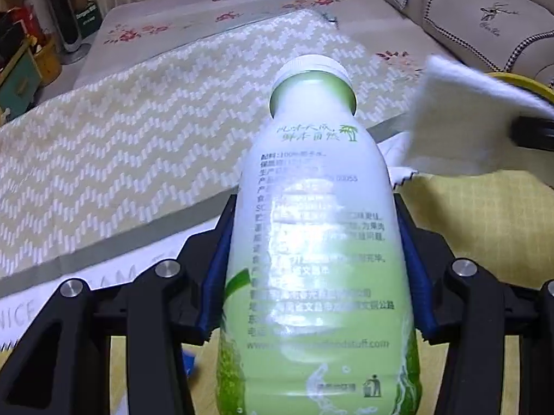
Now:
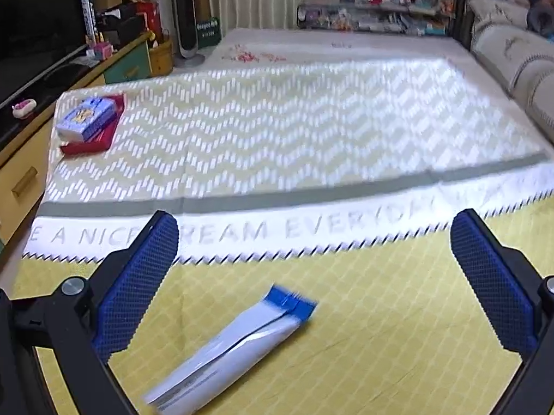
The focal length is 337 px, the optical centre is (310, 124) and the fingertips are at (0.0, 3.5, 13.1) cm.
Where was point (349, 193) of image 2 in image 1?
[213, 208]
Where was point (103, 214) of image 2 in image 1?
[4, 294]
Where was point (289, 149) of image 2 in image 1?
[145, 169]
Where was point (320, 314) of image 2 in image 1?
[205, 360]
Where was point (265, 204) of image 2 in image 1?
[133, 243]
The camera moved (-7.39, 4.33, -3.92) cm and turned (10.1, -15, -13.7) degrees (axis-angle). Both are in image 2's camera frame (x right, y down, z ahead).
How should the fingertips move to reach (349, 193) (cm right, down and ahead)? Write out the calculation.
In image 1: (213, 208)
Lens distortion: too large to triangulate
Depth by eye ~ 31.9 cm
Right of the camera ~ 3.8 cm
Down from the camera ~ 6.7 cm
From the fingertips = (right, down, depth) - fingertips = (3.8, 6.7, 31.9) - (0.0, 3.5, 13.1) = (3.8, 3.2, 18.8) cm
Is that point where the fingertips would close? no
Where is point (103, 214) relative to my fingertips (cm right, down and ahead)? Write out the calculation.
In image 1: (4, 294)
Lens distortion: too large to triangulate
Depth by eye ~ 27.5 cm
Right of the camera ~ -20.2 cm
Down from the camera ~ 8.9 cm
From the fingertips = (right, down, depth) - fingertips = (-20.2, 8.9, 27.5) - (0.0, 3.5, 13.1) = (-20.2, 5.4, 14.4) cm
Is that point where the fingertips would close? no
